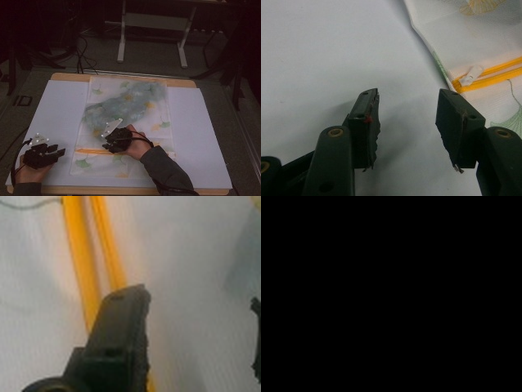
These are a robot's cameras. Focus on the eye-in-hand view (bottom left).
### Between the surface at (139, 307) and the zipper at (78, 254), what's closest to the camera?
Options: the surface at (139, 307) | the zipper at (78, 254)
the surface at (139, 307)

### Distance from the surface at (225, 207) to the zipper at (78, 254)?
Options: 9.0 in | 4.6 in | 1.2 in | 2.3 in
2.3 in

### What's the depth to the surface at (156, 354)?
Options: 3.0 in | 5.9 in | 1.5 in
5.9 in

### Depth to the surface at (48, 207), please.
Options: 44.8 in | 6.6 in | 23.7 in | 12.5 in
6.6 in

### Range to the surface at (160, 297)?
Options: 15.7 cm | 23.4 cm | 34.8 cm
15.7 cm

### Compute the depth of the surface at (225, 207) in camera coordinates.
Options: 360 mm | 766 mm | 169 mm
169 mm

